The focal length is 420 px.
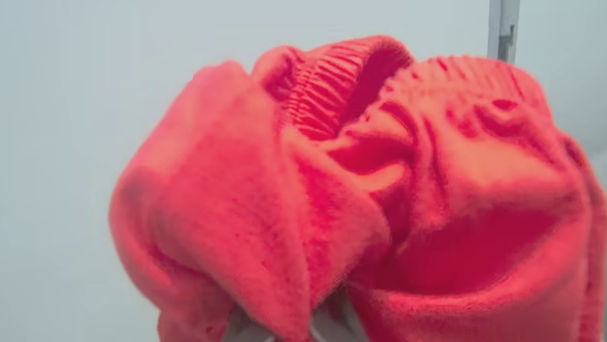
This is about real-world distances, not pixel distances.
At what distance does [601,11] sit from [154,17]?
0.85 m

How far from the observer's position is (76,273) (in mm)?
531

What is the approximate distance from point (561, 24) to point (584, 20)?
2.68 inches

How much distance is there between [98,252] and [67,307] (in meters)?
0.09

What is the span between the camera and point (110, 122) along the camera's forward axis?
499mm

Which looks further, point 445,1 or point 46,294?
point 445,1

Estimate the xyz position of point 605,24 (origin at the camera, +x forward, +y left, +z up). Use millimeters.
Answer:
(854, -614, 299)

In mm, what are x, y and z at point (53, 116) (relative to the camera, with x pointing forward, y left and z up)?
(470, 285, 61)

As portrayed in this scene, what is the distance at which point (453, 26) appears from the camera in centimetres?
69.4

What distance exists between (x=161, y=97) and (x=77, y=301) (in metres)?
0.30

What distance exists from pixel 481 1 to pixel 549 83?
25.8 cm

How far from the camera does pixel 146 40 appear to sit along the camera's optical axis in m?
0.49

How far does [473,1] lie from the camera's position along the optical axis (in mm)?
698

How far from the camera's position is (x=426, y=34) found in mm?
674

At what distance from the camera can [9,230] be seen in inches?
18.90

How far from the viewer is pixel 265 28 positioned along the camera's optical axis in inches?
21.78

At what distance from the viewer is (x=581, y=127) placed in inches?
36.77

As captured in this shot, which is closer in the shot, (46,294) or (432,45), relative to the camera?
(46,294)

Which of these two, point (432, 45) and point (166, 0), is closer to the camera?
point (166, 0)

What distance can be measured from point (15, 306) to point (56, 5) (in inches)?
14.63

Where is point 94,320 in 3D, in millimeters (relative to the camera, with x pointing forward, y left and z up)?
(561, 297, -211)
